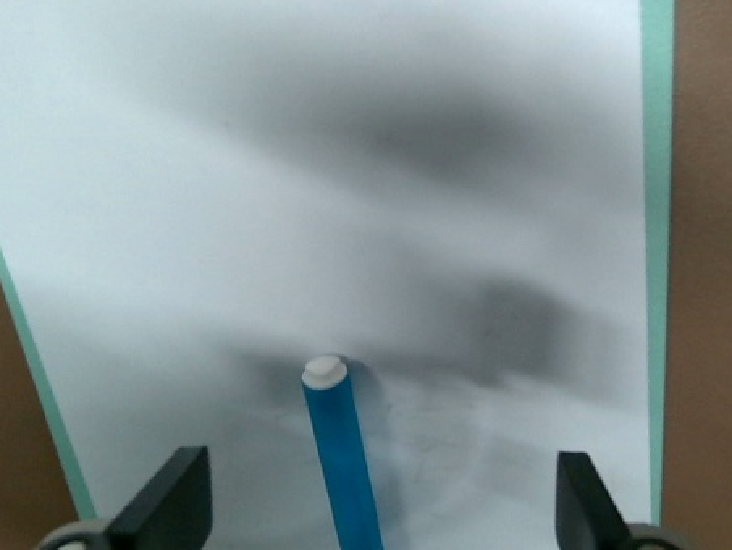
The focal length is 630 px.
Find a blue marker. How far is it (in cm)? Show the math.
Pixel: (341, 484)
Edge pixels: (328, 498), (372, 489)
Apparent size = sqrt((372 - 328)^2 + (498 - 489)^2) = 45 px
True size: about 1.6 cm
Distance = focal length * true size / apparent size = 630 * 1.6 / 45 = 22.4 cm
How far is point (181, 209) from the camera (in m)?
0.200
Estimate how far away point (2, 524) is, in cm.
24.6
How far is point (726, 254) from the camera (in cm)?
19.9
